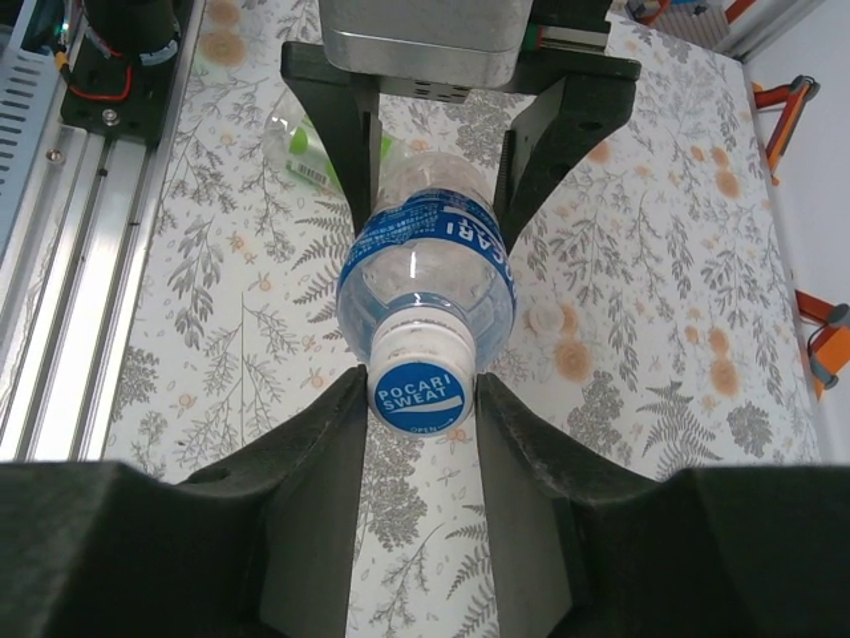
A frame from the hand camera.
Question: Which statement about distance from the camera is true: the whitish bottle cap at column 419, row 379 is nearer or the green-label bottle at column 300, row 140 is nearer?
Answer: the whitish bottle cap is nearer

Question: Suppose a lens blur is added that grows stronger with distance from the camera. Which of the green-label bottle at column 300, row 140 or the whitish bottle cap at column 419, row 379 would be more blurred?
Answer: the green-label bottle

